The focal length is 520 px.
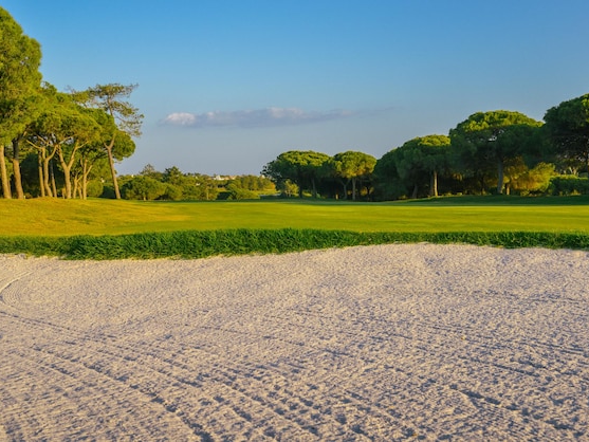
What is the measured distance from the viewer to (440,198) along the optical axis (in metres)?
51.4

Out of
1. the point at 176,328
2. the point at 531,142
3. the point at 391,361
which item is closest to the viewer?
the point at 391,361

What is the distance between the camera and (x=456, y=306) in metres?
8.51

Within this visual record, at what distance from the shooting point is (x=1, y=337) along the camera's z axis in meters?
7.51

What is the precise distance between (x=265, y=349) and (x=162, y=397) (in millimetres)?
1755

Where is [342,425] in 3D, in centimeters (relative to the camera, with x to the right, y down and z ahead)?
(40, 171, 439)

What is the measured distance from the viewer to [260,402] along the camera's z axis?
490 cm

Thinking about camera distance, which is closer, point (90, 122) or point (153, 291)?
point (153, 291)

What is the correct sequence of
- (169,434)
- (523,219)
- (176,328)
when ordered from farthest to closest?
1. (523,219)
2. (176,328)
3. (169,434)

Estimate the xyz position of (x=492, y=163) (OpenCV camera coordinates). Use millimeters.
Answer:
(19889, -5795, 53175)

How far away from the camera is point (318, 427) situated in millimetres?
4368

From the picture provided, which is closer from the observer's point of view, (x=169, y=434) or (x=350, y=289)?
(x=169, y=434)

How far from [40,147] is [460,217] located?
31.5 m

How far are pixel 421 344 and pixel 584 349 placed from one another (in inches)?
72.7

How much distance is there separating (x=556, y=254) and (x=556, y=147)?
122ft

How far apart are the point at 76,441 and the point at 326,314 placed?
4655 millimetres

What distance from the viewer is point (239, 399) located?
499 centimetres

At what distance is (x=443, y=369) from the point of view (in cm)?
566

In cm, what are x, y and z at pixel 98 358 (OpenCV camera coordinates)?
(-239, 169, 636)

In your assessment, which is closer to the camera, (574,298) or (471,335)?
(471,335)

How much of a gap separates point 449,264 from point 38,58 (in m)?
23.1

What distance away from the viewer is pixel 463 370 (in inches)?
221

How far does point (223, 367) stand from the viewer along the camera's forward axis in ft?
19.4
